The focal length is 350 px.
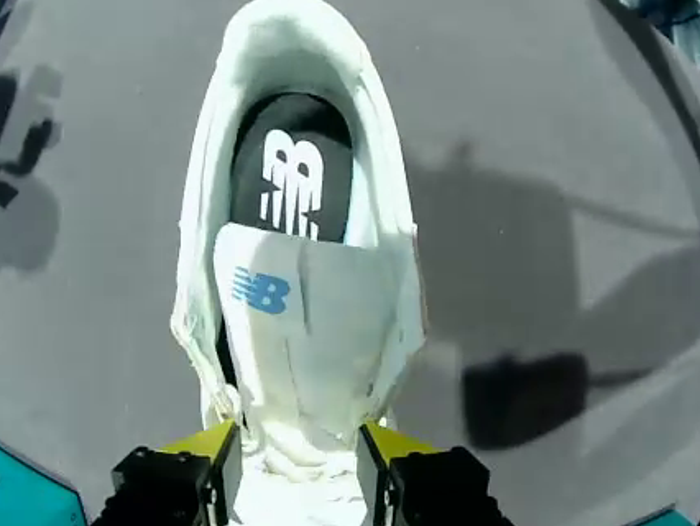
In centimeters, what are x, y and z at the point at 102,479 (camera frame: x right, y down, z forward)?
(-20.8, 18.0, 19.7)

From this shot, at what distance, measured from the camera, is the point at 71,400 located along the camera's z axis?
196 mm

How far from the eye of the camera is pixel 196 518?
0.054 metres

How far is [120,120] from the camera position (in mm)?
198

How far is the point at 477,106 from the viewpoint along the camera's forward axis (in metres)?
0.211

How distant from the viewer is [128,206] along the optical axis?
19.9 cm

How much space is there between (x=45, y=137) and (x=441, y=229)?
0.319 m

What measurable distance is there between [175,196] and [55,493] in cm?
29.9

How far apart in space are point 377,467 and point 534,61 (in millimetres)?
290

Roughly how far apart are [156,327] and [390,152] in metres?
0.182

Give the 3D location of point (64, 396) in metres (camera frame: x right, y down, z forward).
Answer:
(-0.229, 0.103, 0.195)

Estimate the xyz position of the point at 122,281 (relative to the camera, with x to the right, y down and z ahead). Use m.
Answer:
(-0.153, 0.010, 0.199)

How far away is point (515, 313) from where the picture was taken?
0.700 ft

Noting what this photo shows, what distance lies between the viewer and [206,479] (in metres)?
0.065

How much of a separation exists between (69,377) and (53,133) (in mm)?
202

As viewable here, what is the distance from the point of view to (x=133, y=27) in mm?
197

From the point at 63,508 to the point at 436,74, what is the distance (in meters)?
0.465

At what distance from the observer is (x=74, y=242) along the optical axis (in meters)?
0.196
